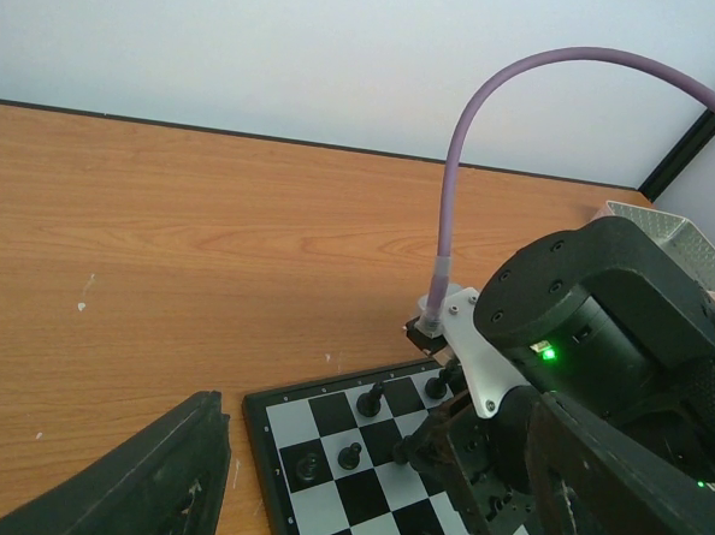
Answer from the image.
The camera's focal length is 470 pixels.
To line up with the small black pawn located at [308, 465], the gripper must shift left.
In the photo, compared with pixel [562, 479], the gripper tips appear higher.
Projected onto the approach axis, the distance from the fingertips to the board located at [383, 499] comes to 15.3 cm.
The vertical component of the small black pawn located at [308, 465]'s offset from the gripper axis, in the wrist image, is 20.1 cm down.
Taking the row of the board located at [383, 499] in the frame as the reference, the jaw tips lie above it.
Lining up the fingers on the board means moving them 0.4 cm right and 22.4 cm down.
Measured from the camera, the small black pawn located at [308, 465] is 32.7 cm away.
